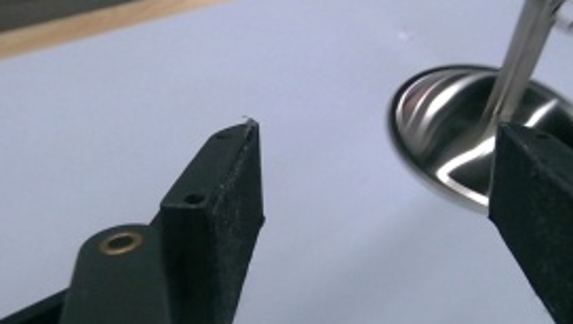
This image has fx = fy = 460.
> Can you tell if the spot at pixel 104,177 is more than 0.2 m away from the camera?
yes
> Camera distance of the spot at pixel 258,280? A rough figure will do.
0.23 m
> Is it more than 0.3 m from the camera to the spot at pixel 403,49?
yes
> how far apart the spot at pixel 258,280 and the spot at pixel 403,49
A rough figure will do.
0.23 m
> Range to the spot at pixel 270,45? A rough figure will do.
0.37 m
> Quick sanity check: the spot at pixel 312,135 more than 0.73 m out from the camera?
no
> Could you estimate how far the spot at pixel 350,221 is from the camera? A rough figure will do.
0.26 m
